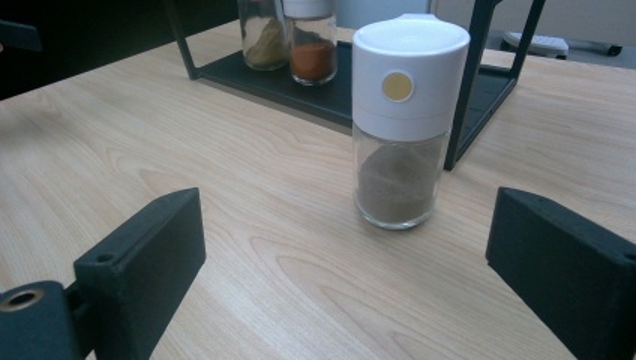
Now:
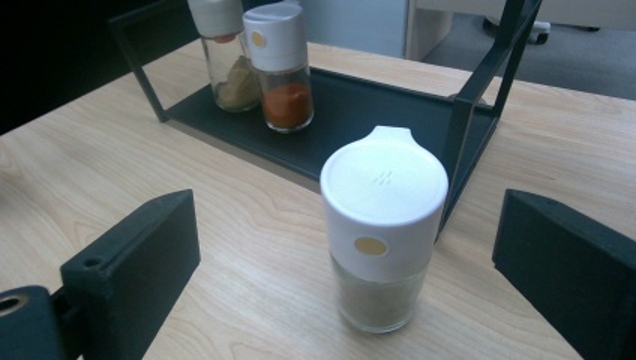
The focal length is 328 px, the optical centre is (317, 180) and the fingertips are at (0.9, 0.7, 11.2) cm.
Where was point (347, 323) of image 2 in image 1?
[362, 223]
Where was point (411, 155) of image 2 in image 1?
[436, 24]
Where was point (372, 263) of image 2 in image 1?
[396, 111]
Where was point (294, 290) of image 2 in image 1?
[313, 200]
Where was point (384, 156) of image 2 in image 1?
[413, 25]
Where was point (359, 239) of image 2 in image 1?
[387, 77]
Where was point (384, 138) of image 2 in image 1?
[411, 19]
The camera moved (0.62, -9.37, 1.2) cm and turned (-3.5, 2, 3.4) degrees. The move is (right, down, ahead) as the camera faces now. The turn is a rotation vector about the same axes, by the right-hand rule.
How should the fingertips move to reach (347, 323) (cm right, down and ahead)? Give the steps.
Match in image 1: (362, 223)
Lens distortion: small
With the camera's turn undone = (362, 223) rotated by (3.5, -2, -3.4) degrees = (352, 200)
Parallax in y = 200 − 323 = -123 px
Pixels from centre = 200 − 180 = 20 px
Depth = (focal length × move down − pixels from centre × move ahead) ÷ parallax = (328 × (-9.37) − 20 × 1.2) ÷ (-123) = (-3073.36 − 24) ÷ (-123) = -3097.36 ÷ (-123) = 25.2 cm
Right of the camera = (x − centre x) × depth ÷ focal length = (347 − 317) × 25.2 ÷ 328 = 2.3 cm
Down from the camera = (y − centre y) × depth ÷ focal length = (323 − 180) × 25.2 ÷ 328 = 11.0 cm
From the fingertips = (right, down, depth) − fingertips = (2.3, 11.0, 25.2) − (0.9, 0.7, 11.2) = (1.4, 10.3, 14.0) cm
If I closed now, would that point be between the fingertips? no
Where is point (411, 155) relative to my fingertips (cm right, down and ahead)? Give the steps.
Match in image 1: (436, 24)
Lens distortion: small
With the camera's turn undone = (436, 24) rotated by (3.5, -2, -3.4) degrees = (417, -6)
Parallax in y = -6 − 155 = -161 px
Pixels from centre = -6 − 180 = -186 px
Depth = (focal length × move down − pixels from centre × move ahead) ÷ parallax = (328 × (-9.37) − (-186) × 1.2) ÷ (-161) = (-3073.36 − (-223.2)) ÷ (-161) = -2850.16 ÷ (-161) = 17.7 cm
Right of the camera = (x − centre x) × depth ÷ focal length = (411 − 317) × 17.7 ÷ 328 = 5.1 cm
Down from the camera = (y − centre y) × depth ÷ focal length = (155 − 180) × 17.7 ÷ 328 = -1.3 cm
From the fingertips = (right, down, depth) − fingertips = (5.1, -1.3, 17.7) − (0.9, 0.7, 11.2) = (4.2, -2.0, 6.5) cm
If I closed now, would that point be between the fingertips? no
